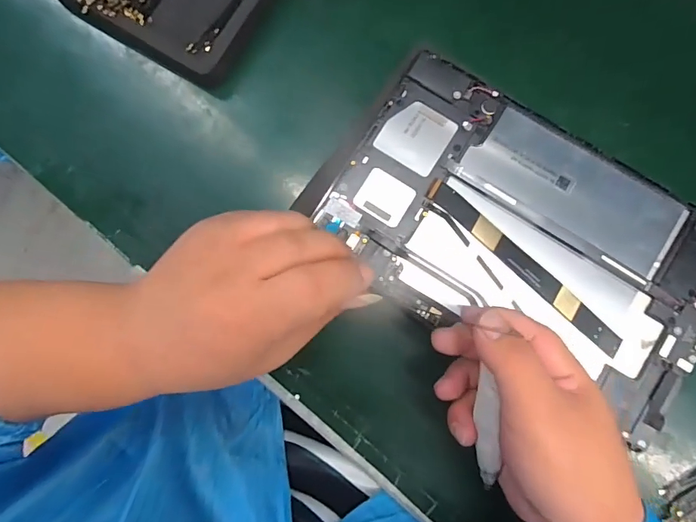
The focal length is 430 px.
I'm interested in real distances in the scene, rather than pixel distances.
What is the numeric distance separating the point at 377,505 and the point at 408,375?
86mm

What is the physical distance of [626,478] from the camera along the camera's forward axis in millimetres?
190

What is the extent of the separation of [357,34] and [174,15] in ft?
0.44

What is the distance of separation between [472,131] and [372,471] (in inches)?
9.05

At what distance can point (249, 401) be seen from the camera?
336 millimetres

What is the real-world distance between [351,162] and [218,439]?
0.667 feet

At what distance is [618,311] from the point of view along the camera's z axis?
0.846 ft

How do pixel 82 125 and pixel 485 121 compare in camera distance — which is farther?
pixel 82 125

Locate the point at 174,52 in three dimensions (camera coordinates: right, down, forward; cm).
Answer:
(-11.9, -14.3, 28.8)

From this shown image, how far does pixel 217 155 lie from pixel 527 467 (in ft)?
0.90

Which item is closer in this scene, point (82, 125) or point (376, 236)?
point (376, 236)

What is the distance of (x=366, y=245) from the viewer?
26.6 cm

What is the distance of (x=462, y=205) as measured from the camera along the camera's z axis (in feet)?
0.87

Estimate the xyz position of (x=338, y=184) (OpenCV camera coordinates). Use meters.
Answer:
(-0.006, -0.049, 0.270)

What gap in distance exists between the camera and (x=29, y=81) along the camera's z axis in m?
0.30

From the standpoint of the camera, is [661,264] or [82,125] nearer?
[661,264]

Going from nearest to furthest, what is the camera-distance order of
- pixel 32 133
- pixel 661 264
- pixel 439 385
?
pixel 439 385 < pixel 661 264 < pixel 32 133

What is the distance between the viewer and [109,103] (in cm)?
31.7

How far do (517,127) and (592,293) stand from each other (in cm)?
11.4

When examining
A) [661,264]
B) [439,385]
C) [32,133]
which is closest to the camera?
[439,385]

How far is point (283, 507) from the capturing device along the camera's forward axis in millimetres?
251

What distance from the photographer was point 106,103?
31.7 cm

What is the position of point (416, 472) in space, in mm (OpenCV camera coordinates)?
(45, 138, 288)
